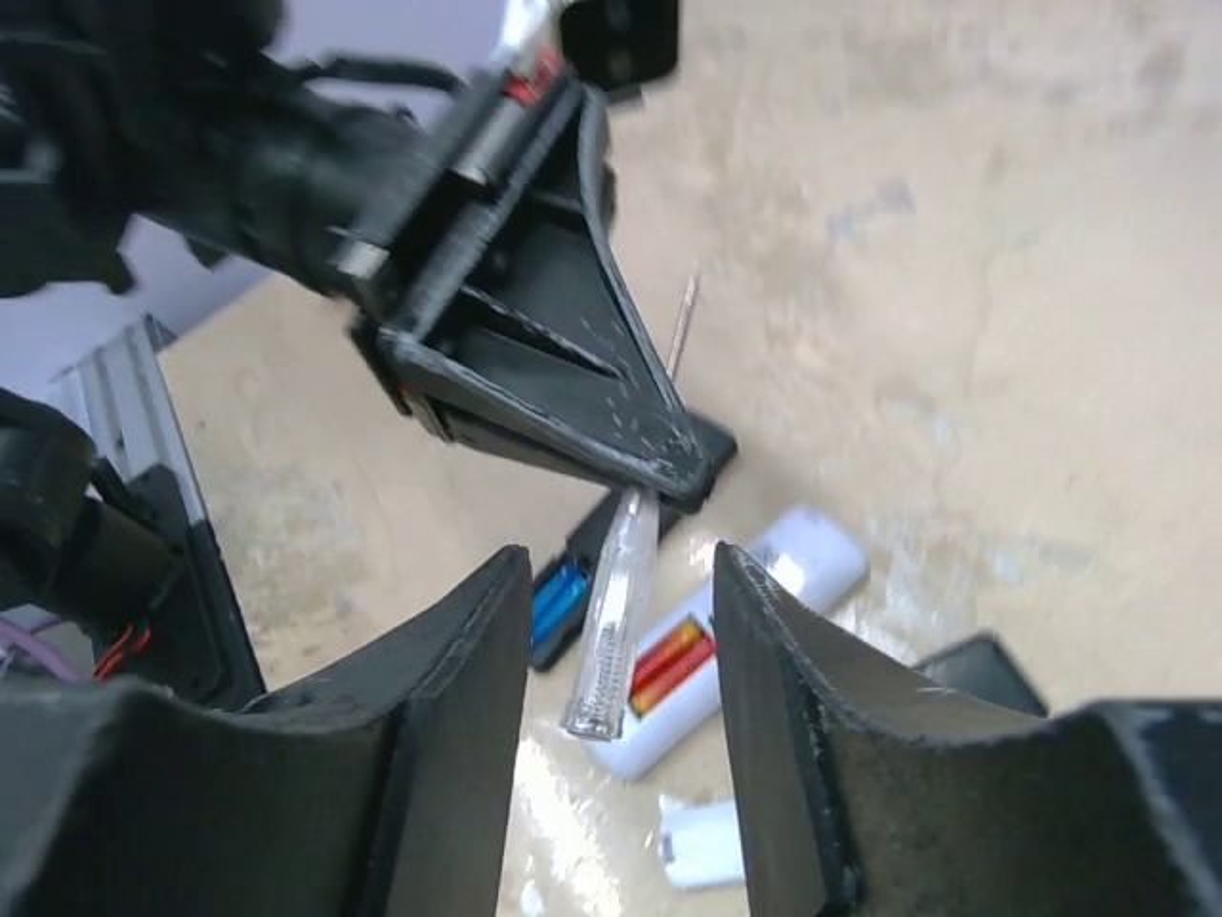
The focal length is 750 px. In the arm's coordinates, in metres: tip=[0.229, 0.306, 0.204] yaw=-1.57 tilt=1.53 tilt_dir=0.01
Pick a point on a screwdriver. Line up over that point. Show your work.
Screwdriver: pixel (621, 587)
Going straight down, the gripper lands at: (769, 796)
Offset right in the image ≈ -0.009 m
Offset up in the image ≈ 0.011 m
Image right, in the arm's axes = (cos(yaw), sin(yaw)) = (cos(-1.57), sin(-1.57)) = (0.001, -1.000)
Image up, in the arm's axes = (-sin(yaw), cos(yaw)) = (1.000, 0.001)
Move = offset right * image right + offset up * image up = -0.009 * (0.001, -1.000) + 0.011 * (1.000, 0.001) = (0.011, 0.009) m
New position = tip + move = (0.229, 0.306) + (0.011, 0.009) = (0.240, 0.315) m
Distance to move = sqrt(0.011^2 + 0.009^2) = 0.014 m
Lined up already (within 0.02 m)? 0.014 < 0.02, so yes
